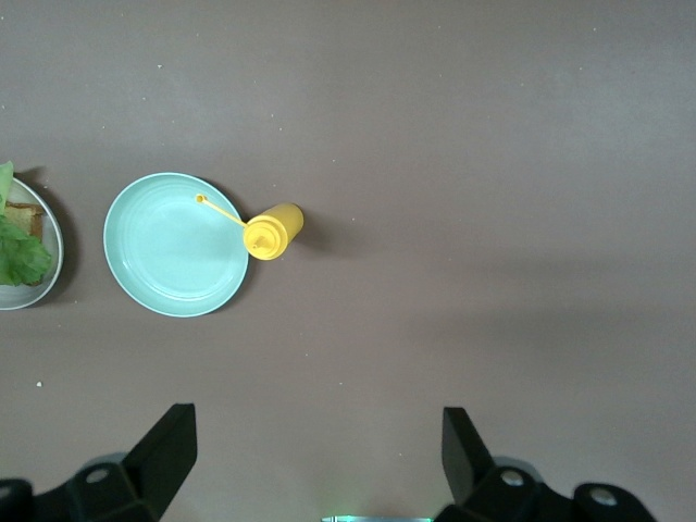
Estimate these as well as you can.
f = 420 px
Query: Is distance camera to the yellow squeeze bottle at (273, 231) smaller than 37 inches? Yes or no?
Result: yes
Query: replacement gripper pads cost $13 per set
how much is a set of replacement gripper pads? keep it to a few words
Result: $13 per set
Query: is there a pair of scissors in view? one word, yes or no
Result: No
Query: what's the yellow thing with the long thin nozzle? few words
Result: a squeeze bottle
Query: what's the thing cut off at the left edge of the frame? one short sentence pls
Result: It's a light-colored dish with bread and green lettuce on it.
